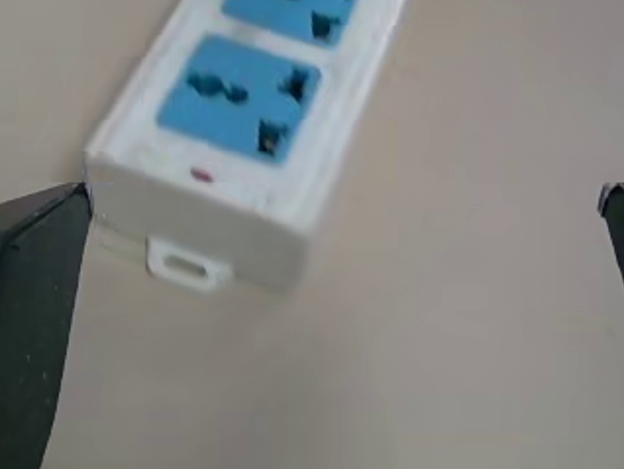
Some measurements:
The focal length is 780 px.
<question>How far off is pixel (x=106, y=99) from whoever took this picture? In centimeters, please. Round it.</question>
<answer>22 centimeters.</answer>
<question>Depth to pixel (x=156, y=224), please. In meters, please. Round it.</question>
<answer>0.19 meters.</answer>
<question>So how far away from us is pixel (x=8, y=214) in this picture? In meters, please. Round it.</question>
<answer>0.08 meters.</answer>
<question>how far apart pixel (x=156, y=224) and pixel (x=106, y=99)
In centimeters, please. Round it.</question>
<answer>5 centimeters.</answer>
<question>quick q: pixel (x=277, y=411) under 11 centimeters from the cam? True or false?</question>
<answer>False.</answer>
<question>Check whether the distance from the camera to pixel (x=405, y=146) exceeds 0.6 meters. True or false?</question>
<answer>False.</answer>
